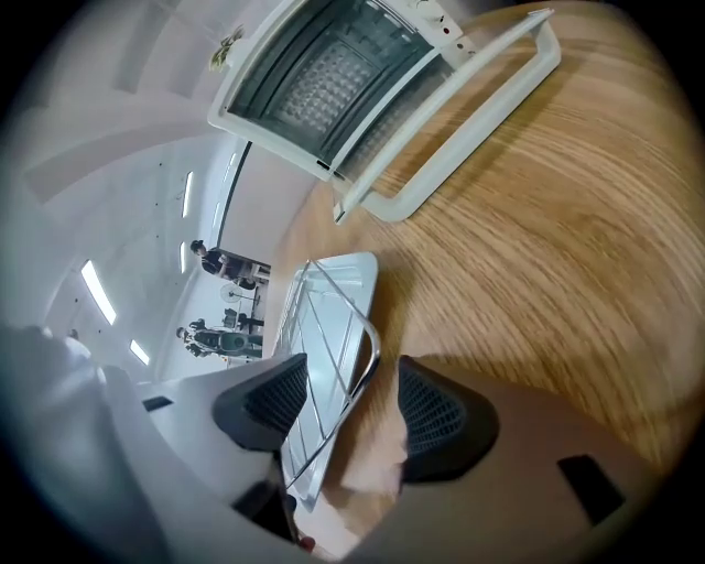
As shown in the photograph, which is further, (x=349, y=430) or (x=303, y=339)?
(x=303, y=339)

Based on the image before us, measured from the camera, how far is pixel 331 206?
0.954ft

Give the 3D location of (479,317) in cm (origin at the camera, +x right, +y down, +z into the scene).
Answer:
(6.8, 2.2, 7.5)

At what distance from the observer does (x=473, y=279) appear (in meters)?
0.083

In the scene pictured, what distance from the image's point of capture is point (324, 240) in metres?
0.266

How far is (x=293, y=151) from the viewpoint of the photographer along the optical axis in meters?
0.231

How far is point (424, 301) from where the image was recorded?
0.345 feet

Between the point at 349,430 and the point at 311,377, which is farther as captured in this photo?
the point at 311,377

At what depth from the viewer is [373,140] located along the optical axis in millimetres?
231

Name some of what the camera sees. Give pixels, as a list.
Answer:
- toaster oven [329,78]

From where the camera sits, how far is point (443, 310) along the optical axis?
9.3 cm

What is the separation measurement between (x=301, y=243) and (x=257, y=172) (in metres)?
0.305

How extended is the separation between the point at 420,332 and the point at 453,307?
0.087ft

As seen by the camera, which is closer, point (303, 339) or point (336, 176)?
point (303, 339)

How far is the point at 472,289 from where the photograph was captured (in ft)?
0.270

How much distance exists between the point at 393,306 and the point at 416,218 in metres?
0.074

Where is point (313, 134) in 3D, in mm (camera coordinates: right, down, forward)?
(-109, -396, 374)

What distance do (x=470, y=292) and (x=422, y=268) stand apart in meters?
0.038
